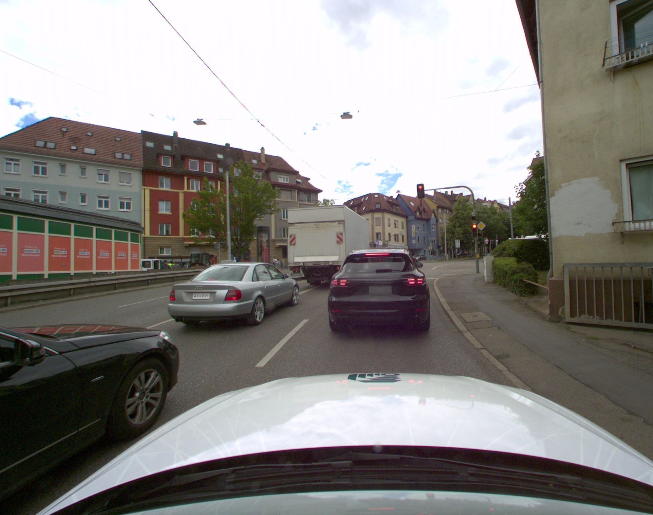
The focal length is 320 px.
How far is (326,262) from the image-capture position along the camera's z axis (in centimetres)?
1354

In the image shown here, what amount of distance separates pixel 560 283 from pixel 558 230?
41.0 inches

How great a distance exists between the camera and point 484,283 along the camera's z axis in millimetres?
11854

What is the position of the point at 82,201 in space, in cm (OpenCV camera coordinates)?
(-2956, -690, 4385)

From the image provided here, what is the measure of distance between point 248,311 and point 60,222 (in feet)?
43.9

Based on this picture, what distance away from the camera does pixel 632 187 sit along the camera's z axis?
16.5 ft

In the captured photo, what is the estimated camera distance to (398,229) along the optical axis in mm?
72977

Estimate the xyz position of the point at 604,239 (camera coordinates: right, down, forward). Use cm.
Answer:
(514, -32, 519)

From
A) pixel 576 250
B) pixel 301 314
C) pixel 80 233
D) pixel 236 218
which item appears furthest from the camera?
pixel 236 218

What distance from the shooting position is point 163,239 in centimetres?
4762

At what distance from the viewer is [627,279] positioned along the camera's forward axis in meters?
4.91

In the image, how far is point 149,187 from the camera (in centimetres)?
4716

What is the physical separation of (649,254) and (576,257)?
1.07 meters

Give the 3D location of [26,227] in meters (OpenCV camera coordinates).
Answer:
(-11.58, -1.19, 14.27)

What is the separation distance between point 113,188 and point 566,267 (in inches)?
2026

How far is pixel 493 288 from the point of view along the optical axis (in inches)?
396

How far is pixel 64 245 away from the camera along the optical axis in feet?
51.9

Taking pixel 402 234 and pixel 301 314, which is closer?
pixel 301 314

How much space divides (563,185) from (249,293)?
264 inches

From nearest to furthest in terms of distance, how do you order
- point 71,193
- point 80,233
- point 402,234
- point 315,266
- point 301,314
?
point 301,314, point 315,266, point 80,233, point 71,193, point 402,234

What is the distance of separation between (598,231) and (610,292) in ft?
3.70

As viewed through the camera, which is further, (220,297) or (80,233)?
(80,233)

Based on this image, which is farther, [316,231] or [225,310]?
[316,231]
